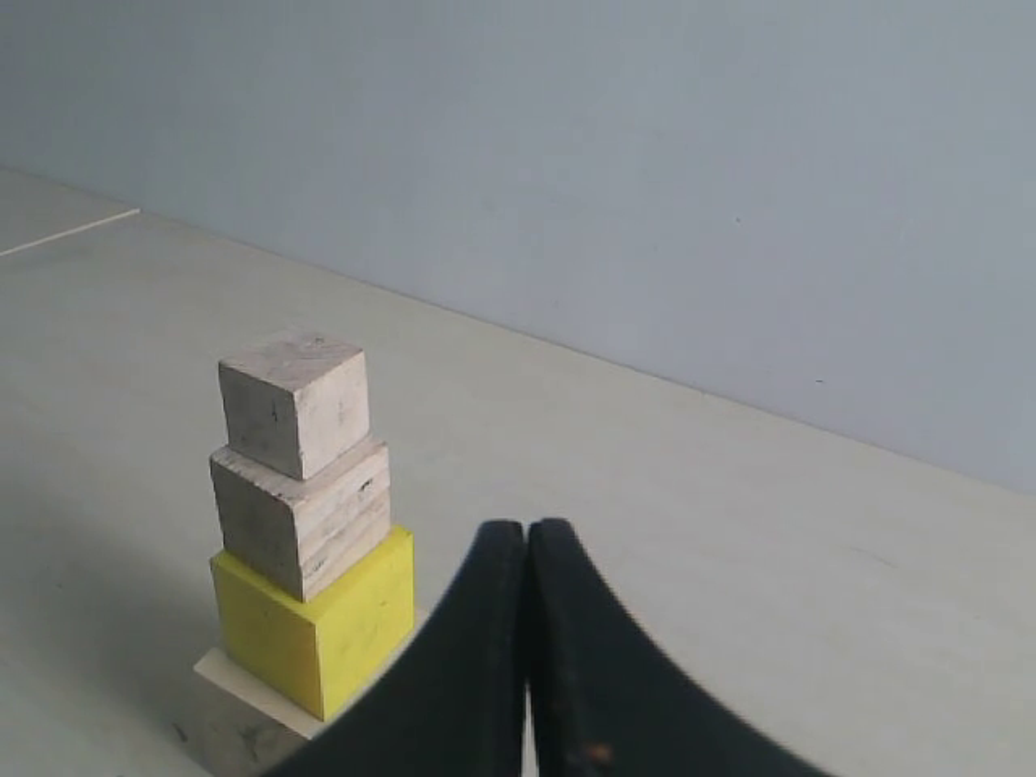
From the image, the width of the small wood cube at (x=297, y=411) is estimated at 5 cm.
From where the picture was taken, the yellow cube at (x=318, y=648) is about 32 cm away.
